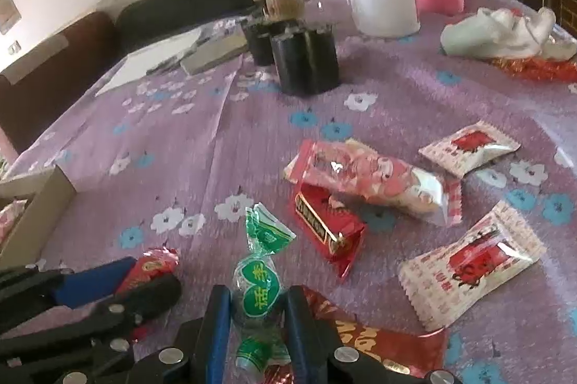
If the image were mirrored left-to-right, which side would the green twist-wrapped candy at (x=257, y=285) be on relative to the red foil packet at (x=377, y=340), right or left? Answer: right
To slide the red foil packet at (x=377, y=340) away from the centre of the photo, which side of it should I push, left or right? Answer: left
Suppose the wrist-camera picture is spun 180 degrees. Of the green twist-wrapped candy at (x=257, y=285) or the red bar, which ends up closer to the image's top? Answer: the green twist-wrapped candy
